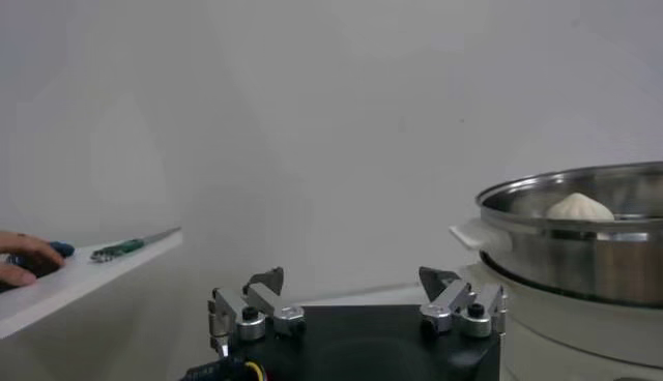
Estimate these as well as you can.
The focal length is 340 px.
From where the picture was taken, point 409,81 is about 65.3 cm away.
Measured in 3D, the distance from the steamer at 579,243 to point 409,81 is 45.1 cm.
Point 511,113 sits 66.5 cm from the camera.
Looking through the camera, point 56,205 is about 68.0 cm away.
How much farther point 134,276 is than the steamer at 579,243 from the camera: 41.9 cm.
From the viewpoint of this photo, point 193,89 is 64.6 cm away.
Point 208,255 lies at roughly 70.5 cm from the camera.
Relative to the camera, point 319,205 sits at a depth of 69.3 cm.
